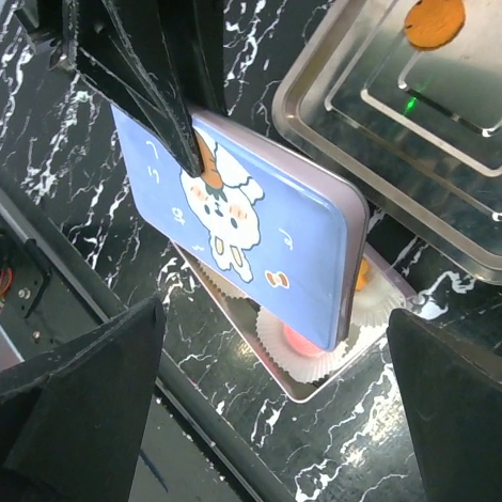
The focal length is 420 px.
Does moving the lid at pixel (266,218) leftward, as the camera sees it, eat into the gap between it and the orange cookie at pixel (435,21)? no
Which direction should a lid resting on the orange cookie be shifted in the image to cover the lid instead, left or right? left
Suppose a depth sensor read the lid as exactly as far away as the orange cookie, and the reading for the orange cookie was accurate. Was the reading for the lid too low or too high? too high
Consider two claims. First: the lid is farther from the lens than the orange cookie. Second: the orange cookie is farther from the lens than the lid. Which one is wrong, the first claim or the second claim? the first claim
If your eyes travel up the frame, which of the orange cookie or the lid is the final one they meet? the orange cookie
In a top-to-bottom list of what's in the photo, would the orange cookie be placed ahead of the lid? yes
